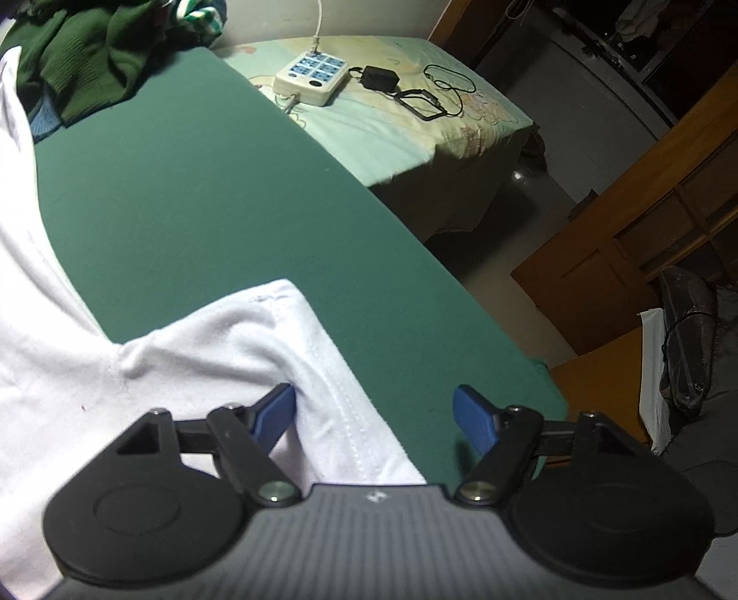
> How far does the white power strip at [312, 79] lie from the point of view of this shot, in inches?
~18.5 in
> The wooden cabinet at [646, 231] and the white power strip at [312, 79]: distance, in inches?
~48.5 in
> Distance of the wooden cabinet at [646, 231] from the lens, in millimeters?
~986 mm
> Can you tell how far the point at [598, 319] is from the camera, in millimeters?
~1295 mm
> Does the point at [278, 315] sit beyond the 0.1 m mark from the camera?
yes
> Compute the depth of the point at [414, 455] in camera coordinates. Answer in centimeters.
~18.2 cm
